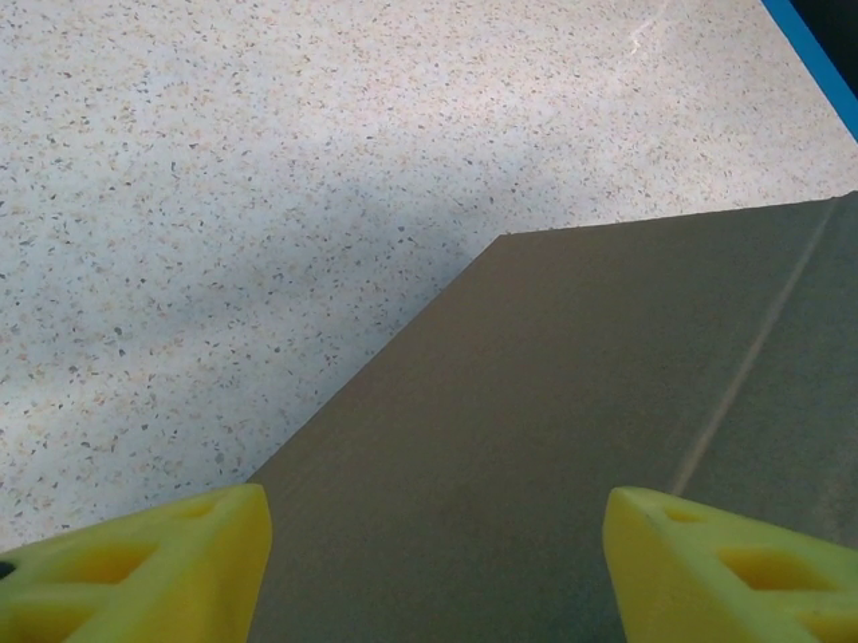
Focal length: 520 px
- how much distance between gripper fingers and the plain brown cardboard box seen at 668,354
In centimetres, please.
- 9.9 cm
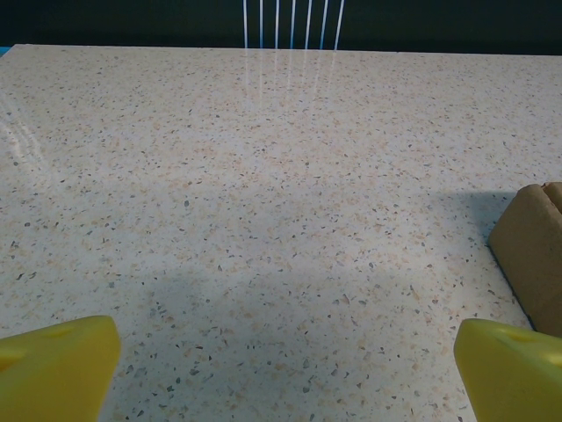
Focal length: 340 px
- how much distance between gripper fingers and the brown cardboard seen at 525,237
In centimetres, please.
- 16.1 cm
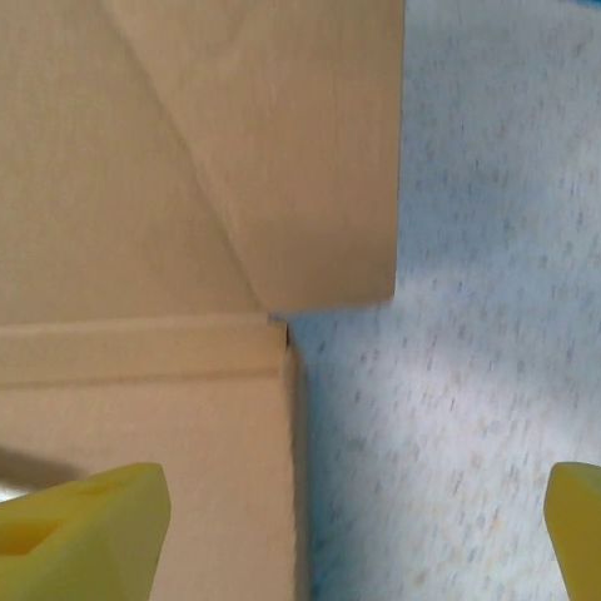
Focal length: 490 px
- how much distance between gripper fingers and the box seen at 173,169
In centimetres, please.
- 8.2 cm
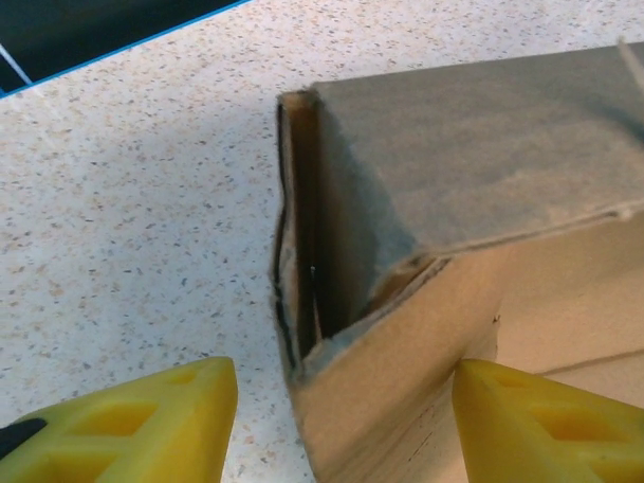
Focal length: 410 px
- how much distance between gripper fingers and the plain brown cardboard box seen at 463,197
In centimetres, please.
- 5.3 cm
